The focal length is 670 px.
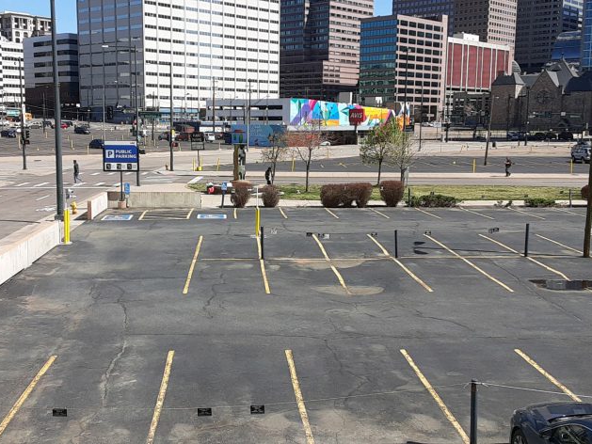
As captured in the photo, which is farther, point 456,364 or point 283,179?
point 283,179

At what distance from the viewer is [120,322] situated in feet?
50.0

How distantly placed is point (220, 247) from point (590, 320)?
506 inches

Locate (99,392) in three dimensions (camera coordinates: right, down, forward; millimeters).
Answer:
(-3325, 2886, 11132)

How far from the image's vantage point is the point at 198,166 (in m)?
68.1

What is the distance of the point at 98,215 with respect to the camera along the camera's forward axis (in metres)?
32.7

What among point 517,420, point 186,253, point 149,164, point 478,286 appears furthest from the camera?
point 149,164

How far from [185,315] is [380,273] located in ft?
23.8

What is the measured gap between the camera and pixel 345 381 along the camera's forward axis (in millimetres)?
11936

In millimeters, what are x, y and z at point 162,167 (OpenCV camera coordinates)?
(-13663, -5527, 67565)

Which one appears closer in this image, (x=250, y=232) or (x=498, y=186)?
(x=250, y=232)

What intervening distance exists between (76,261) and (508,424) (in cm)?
1573

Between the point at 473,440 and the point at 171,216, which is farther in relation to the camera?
the point at 171,216

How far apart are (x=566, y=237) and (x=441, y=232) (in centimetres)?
498

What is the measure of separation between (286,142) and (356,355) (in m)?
57.9

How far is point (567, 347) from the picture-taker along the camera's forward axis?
46.3ft

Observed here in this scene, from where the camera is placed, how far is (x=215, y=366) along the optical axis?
491 inches

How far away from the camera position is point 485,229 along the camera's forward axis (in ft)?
98.1

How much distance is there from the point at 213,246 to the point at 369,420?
15.0 metres

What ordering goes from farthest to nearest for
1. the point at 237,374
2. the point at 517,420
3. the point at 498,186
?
the point at 498,186
the point at 237,374
the point at 517,420

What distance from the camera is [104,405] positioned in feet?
34.8

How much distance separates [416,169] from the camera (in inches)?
2680

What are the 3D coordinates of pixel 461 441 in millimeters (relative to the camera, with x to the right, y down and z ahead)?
(2383, 3170, 9746)
